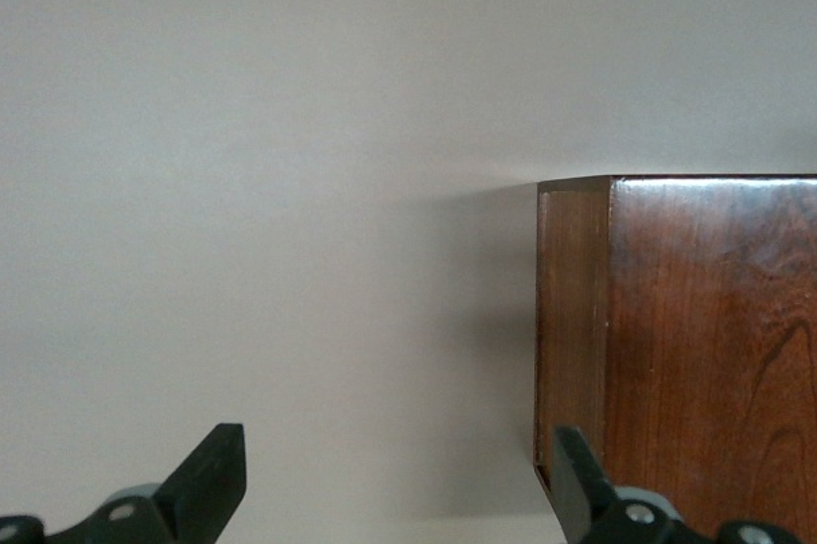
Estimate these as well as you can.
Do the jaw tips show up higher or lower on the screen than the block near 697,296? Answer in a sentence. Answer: The jaw tips are lower in the photo.
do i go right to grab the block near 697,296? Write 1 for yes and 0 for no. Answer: 1
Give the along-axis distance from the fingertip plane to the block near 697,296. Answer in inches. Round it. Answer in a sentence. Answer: The forward offset of the block near 697,296 from the gripper's fingertips along the tool axis is 9 in.
